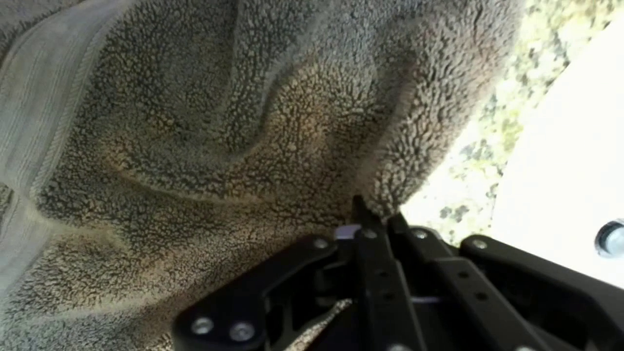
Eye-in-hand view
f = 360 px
**Question:** The towel near (x=219, y=126) nearer to the lens than the surface at (x=378, y=256)?
**Answer:** no

**Question:** Using depth, how far is the towel near (x=219, y=126) from the surface at (x=378, y=256)?
**Answer:** around 10.7cm

**Question:** For this image, determine the depth of the surface at (x=45, y=222).
**Answer:** around 18.0cm

**Question:** Quick one: the surface at (x=465, y=217) or the surface at (x=134, y=242), which is farther out from the camera?
**Answer:** the surface at (x=465, y=217)

**Question:** How far is the surface at (x=238, y=100) from me, looking through this camera?
**Answer:** around 17.2cm

**Question:** Depth reading at the surface at (x=229, y=204)?
**Answer:** around 18.2cm

**Question:** If I drew a straight line from the surface at (x=238, y=100) to the surface at (x=229, y=204), how long would it be?
**Answer:** around 5.2cm

